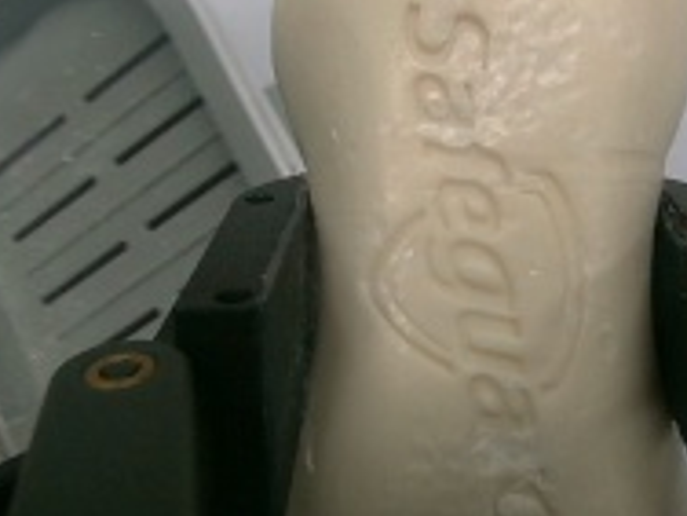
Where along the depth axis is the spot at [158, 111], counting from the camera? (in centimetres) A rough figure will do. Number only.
17
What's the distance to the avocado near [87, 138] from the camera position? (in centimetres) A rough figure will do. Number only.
No avocado in this image.
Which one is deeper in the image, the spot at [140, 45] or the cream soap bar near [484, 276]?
spot at [140, 45]
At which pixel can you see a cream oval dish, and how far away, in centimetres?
No cream oval dish in view.
